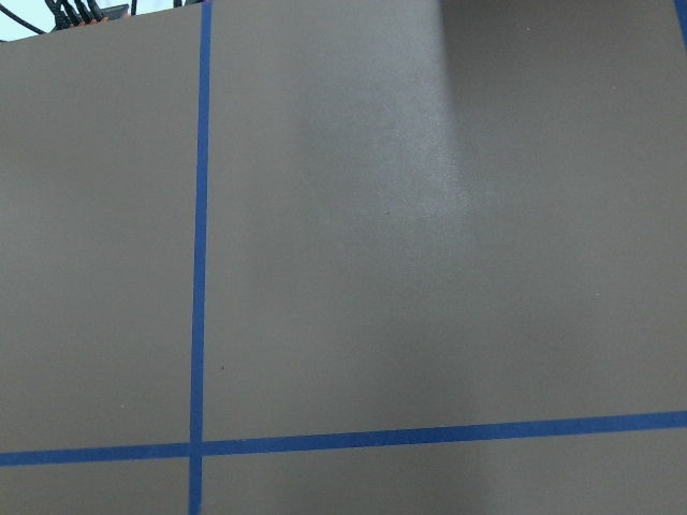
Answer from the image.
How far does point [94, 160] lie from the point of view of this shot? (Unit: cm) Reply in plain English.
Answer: Point [94, 160] is at a depth of 44.9 centimeters.
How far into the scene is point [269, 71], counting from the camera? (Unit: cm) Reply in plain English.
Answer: Point [269, 71] is at a depth of 44.2 centimeters.
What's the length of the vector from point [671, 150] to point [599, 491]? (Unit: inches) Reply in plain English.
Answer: The distance of point [671, 150] from point [599, 491] is about 9.7 inches.
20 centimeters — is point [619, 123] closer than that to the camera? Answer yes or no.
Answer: no
